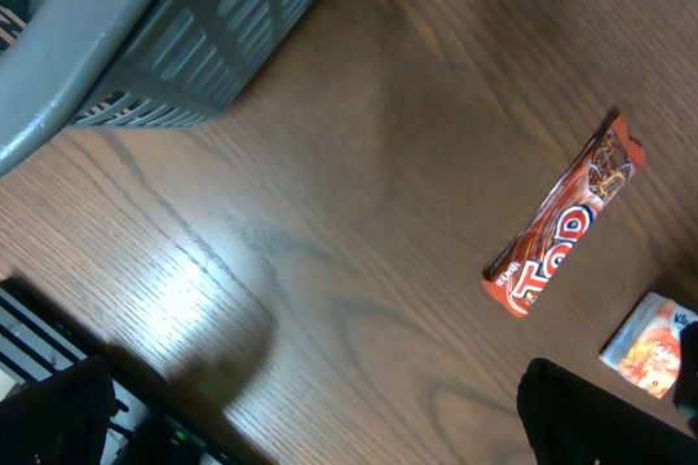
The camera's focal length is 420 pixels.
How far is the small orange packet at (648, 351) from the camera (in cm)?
36.1
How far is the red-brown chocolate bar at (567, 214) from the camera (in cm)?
35.6
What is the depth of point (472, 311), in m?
0.379
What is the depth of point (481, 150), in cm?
36.2
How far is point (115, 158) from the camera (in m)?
0.366
